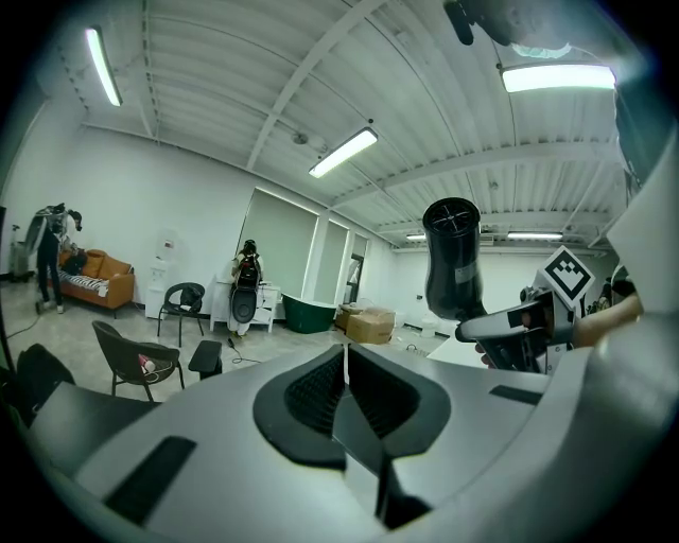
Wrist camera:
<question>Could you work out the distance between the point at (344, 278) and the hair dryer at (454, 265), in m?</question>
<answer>about 4.16 meters</answer>
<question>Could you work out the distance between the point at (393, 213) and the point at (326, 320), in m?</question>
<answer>about 2.89 meters</answer>
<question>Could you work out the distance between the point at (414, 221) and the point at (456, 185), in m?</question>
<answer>about 1.36 meters</answer>
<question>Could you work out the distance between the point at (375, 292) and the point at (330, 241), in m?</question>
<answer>about 2.21 meters</answer>
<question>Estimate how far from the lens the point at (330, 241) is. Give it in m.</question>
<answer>about 3.96 meters</answer>
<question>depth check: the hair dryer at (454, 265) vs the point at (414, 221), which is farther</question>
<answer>the point at (414, 221)</answer>
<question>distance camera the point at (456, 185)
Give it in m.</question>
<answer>about 2.05 meters</answer>
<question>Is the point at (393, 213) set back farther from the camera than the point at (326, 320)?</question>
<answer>yes</answer>
